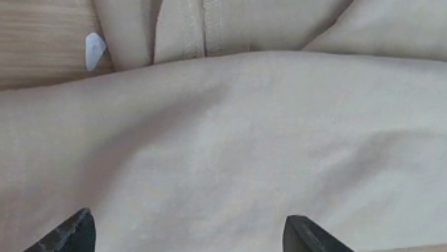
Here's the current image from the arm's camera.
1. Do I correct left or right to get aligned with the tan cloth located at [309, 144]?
Right for the tan cloth located at [309, 144].
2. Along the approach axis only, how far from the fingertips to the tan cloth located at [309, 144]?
It's 10 centimeters.
